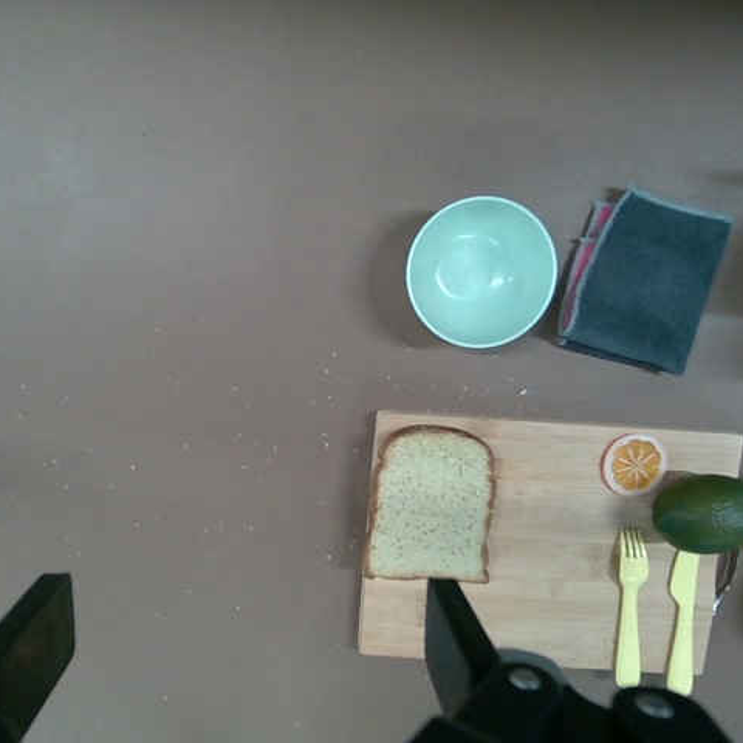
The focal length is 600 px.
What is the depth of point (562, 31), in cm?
49.6
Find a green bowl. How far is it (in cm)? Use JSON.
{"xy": [482, 259], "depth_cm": 51.0}
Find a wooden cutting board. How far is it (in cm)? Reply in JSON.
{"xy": [550, 599], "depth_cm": 55.5}
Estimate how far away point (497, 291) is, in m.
0.511
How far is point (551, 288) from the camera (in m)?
0.474
